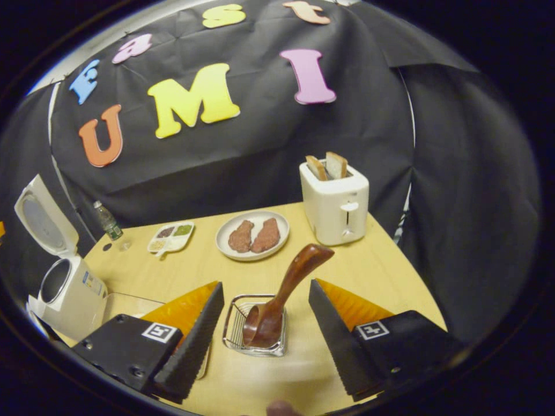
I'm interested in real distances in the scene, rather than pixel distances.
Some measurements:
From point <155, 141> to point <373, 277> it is 87.2 cm.
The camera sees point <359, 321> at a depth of 7.9 cm.
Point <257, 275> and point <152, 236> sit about 46.1 cm from each other.
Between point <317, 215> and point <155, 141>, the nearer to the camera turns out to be point <317, 215>.
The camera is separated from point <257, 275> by 37.4 cm.
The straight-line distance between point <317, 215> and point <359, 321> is 32.3 cm.
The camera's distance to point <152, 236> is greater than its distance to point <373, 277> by 25.3 cm.
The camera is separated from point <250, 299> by 31.9 cm.
